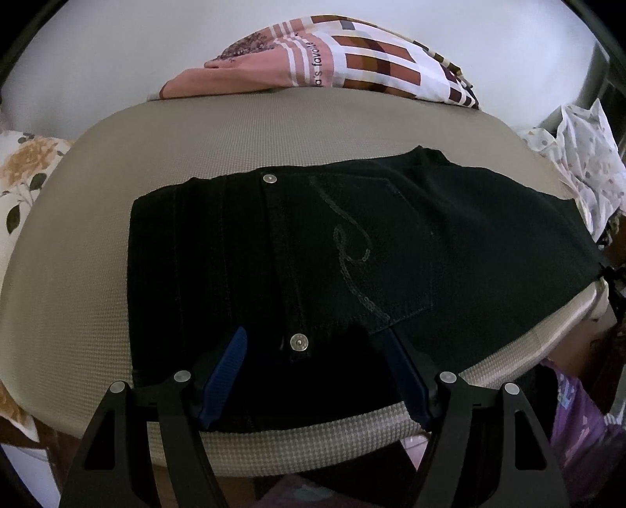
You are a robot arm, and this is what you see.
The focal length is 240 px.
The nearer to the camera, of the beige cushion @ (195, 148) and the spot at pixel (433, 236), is the spot at pixel (433, 236).
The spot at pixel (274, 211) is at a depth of 15.1 cm.
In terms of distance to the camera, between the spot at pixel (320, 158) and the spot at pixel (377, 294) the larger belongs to the spot at pixel (320, 158).
